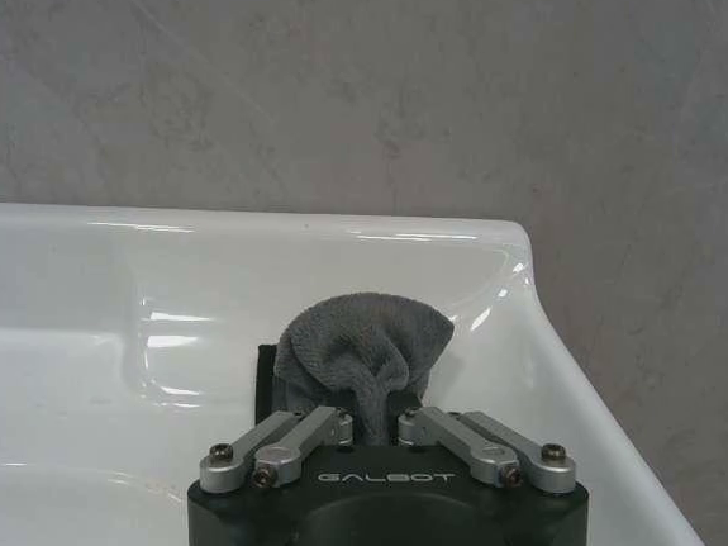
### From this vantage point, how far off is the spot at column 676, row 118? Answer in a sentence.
The camera sees the spot at column 676, row 118 at a depth of 27.3 centimeters.

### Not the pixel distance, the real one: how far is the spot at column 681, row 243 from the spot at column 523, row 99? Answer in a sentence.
Taking depth into account, the spot at column 681, row 243 and the spot at column 523, row 99 are 14.5 centimeters apart.

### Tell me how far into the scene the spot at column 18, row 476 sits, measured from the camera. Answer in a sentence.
The spot at column 18, row 476 sits 20.1 centimeters from the camera.

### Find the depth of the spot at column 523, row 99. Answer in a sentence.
From where the picture was taken, the spot at column 523, row 99 is about 26.1 centimeters away.

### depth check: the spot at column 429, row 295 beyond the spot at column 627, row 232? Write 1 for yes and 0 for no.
0

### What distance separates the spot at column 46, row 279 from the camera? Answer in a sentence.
From the lens, the spot at column 46, row 279 is about 25.9 centimeters away.

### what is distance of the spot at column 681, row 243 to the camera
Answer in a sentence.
From where the picture was taken, the spot at column 681, row 243 is about 31.2 centimeters away.

